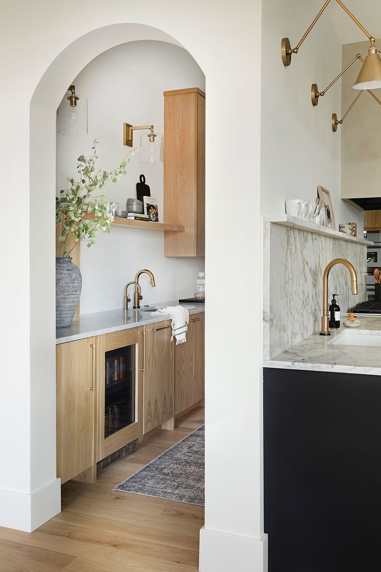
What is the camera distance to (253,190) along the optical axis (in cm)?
210

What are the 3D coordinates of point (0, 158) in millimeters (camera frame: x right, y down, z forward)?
(-941, -630, 2613)

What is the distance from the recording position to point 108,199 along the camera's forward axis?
4.06 m

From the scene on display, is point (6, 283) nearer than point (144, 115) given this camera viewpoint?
Yes

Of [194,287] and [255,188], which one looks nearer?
[255,188]

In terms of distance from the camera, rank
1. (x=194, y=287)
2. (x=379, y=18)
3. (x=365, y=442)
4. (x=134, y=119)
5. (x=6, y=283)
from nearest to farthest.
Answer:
1. (x=365, y=442)
2. (x=6, y=283)
3. (x=379, y=18)
4. (x=134, y=119)
5. (x=194, y=287)

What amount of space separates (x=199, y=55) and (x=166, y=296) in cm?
300

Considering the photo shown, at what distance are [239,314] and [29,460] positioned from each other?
1.28 metres

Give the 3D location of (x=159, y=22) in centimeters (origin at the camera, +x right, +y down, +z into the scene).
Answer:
(-13, -113, 226)

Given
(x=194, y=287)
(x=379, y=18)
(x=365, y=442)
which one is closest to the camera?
(x=365, y=442)

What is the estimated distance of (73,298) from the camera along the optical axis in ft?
10.0

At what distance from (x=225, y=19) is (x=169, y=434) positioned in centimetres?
288

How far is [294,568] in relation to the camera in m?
2.12

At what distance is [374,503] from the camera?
1991 mm

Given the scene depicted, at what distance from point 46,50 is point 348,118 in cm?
244

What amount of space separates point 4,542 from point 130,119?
3259 mm

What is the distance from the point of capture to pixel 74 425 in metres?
2.85

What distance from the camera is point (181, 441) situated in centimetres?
380

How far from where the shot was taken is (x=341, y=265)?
13.1ft

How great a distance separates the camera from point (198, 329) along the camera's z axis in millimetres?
4441

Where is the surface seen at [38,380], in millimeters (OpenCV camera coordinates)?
(-748, 463, 2596)

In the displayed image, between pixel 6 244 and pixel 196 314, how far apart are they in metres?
2.10

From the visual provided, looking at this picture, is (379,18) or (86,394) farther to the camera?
(379,18)
